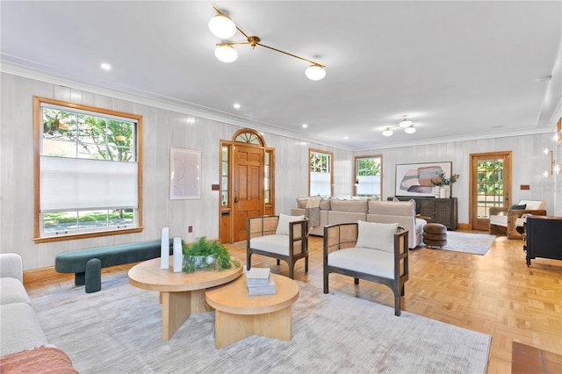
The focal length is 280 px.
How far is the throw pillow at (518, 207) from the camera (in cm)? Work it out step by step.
Edges: (509, 207), (526, 206)
Real span ≈ 37.8 cm
Span in pixels = √((526 - 509)² + (207 - 206)²) = 17 px
Distance from the camera = focal length × real span / span in pixels = 280 × 37.8 / 17 = 622.6 cm
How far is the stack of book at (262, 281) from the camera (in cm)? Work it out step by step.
Edges: (246, 284), (275, 284)
Real span ≈ 22.3 cm
Span in pixels = 275 - 246 = 29 px
Distance from the camera = focal length × real span / span in pixels = 280 × 22.3 / 29 = 215.3 cm
